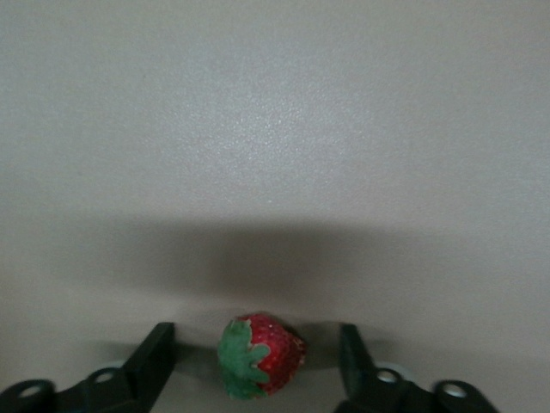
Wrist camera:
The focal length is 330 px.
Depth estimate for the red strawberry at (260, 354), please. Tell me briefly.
The z-distance from the camera to the red strawberry at (260, 354) is 5.1 in.
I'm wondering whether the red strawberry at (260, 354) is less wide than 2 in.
Yes
